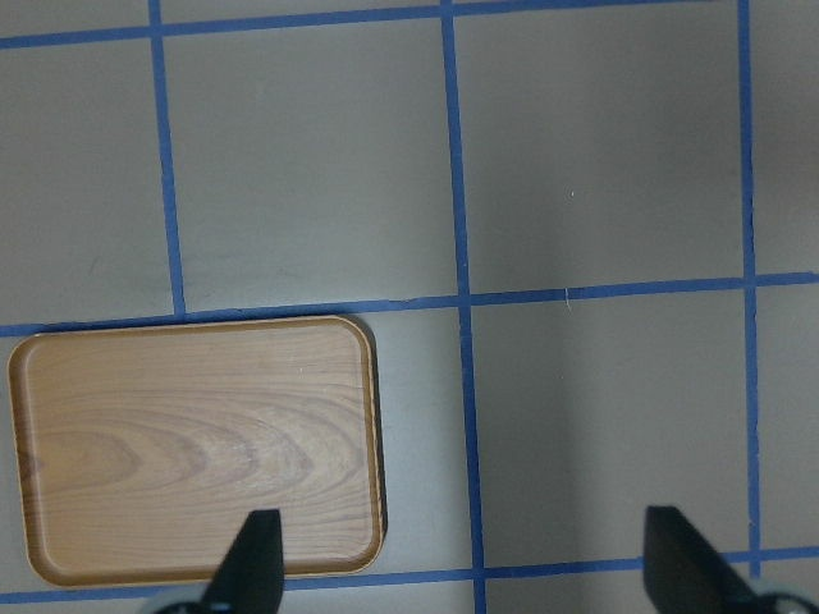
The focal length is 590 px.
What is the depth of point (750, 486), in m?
0.51
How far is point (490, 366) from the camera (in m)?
0.51
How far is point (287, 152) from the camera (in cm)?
49.8
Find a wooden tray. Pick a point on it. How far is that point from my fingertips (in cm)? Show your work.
Where the fingertips would meet: at (458, 521), depth: about 16.0 cm
Wooden tray: at (193, 448), depth: about 51.2 cm
Forward = object depth - fingertip depth = 51.2 - 16.0 = 35.2 cm
Right of the fingertips: about -20.3 cm
Down from the fingertips: about 6.5 cm
Straight-line distance = sqrt(forward^2 + right^2 + down^2) = sqrt(35.2^2 + (-20.3)^2 + 6.5^2) = 41.2 cm
